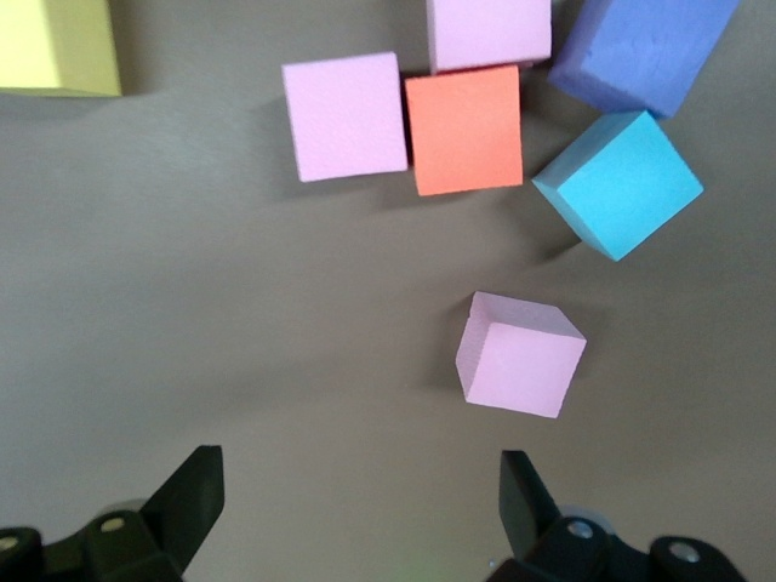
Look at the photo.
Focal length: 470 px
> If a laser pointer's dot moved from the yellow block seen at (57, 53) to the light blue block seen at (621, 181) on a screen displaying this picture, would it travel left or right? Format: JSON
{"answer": "right"}
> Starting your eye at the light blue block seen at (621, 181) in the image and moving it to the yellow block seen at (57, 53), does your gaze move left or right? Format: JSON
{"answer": "left"}
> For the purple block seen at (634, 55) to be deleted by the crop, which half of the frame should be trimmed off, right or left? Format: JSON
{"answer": "right"}
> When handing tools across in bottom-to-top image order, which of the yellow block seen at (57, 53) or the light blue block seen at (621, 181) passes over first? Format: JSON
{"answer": "the light blue block"}
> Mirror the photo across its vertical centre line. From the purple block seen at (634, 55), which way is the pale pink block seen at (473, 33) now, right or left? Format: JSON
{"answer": "right"}
